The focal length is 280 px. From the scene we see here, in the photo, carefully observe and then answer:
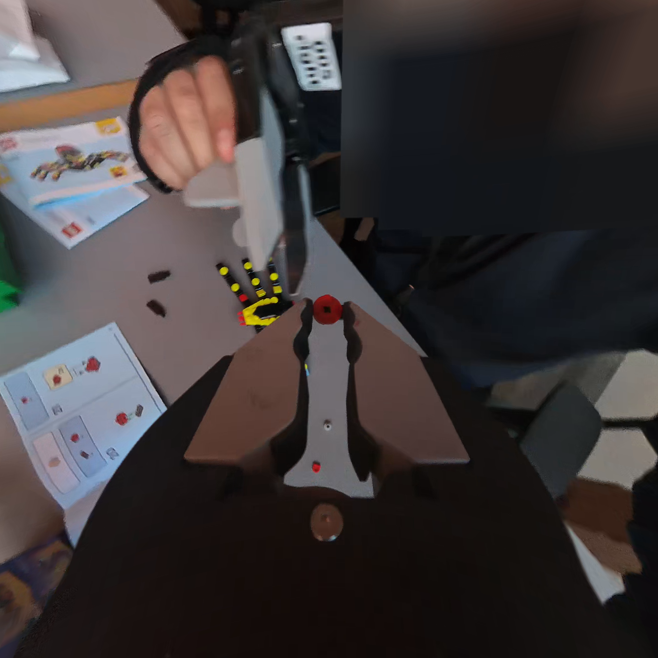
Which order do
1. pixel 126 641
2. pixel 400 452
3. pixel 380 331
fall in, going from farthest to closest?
1. pixel 380 331
2. pixel 400 452
3. pixel 126 641

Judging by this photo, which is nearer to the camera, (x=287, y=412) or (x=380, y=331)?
(x=287, y=412)

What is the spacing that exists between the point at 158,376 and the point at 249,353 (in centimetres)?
23.8

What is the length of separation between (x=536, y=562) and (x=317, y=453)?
0.869ft

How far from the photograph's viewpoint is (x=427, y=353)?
1.288ft

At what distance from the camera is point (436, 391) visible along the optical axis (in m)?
0.081

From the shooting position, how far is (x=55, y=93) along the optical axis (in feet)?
1.060

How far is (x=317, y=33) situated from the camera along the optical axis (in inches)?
6.76

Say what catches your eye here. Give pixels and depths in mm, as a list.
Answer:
- open instruction booklet (82, 402): 257 mm
- grey table (199, 331): 303 mm

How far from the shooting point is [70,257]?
0.295 metres

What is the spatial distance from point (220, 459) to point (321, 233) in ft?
1.163

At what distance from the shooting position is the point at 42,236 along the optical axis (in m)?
0.295

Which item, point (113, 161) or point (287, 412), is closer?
point (287, 412)

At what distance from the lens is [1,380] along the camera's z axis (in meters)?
0.250

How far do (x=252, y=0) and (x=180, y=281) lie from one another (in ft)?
4.019

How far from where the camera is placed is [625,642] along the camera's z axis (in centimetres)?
21.1

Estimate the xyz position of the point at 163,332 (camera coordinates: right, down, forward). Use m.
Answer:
(-0.176, 0.004, 0.294)

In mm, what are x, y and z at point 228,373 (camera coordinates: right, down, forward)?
(-32, 14, 87)
